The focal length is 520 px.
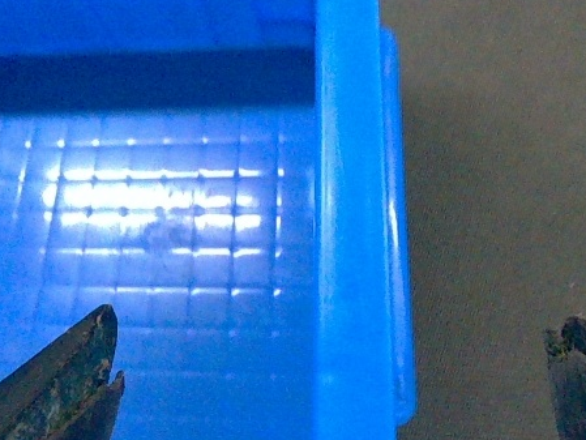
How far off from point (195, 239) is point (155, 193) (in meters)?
0.04

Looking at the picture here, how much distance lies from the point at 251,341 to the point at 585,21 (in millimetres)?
281

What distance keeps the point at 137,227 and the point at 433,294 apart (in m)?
0.16

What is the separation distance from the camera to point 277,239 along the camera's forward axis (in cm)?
27.5

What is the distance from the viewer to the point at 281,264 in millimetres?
271

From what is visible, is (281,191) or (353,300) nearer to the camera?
(353,300)

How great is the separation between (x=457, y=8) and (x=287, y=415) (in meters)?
0.27

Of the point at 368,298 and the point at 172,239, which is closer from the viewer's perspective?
the point at 368,298

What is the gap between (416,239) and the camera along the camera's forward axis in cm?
28.8

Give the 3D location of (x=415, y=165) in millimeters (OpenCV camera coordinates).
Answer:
(71, -32, 302)

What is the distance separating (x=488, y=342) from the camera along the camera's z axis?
267 millimetres

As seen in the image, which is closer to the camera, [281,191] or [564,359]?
[564,359]

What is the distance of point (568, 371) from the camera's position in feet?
0.31

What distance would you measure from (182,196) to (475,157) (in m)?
0.17

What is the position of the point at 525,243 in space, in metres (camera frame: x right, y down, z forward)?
(0.124, 0.012, 0.281)

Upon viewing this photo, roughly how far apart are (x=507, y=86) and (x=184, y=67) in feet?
0.64

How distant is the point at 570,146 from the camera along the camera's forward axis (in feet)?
0.97

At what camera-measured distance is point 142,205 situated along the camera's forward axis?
28.9 cm

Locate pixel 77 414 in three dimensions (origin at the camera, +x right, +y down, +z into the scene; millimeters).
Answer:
(-35, 31, 84)

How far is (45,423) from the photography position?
0.07 m

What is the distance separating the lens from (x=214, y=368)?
257 millimetres
